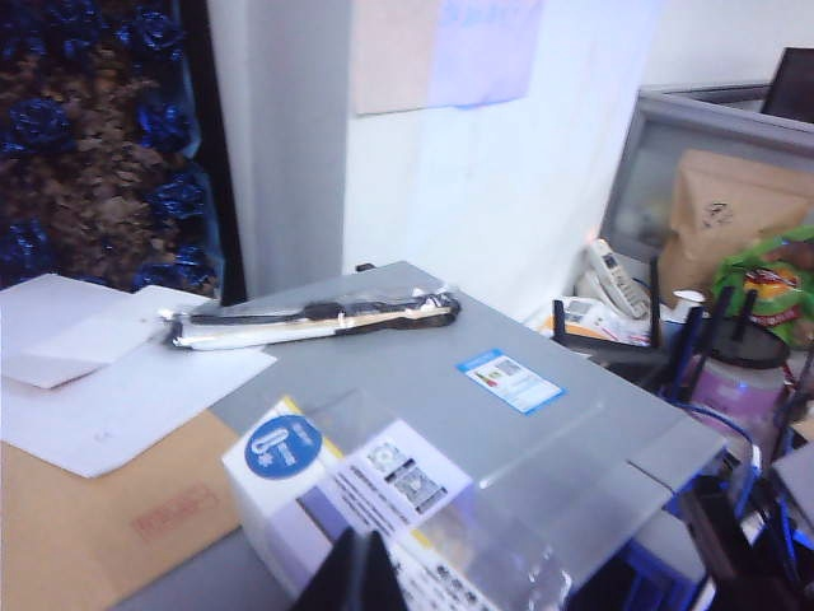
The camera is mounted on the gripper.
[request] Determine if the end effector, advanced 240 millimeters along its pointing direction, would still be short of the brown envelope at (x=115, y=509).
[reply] No.
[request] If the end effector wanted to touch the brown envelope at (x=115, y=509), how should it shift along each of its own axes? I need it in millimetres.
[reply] The gripper should go 132 millimeters to the left, 133 millimeters down and 124 millimeters forward.
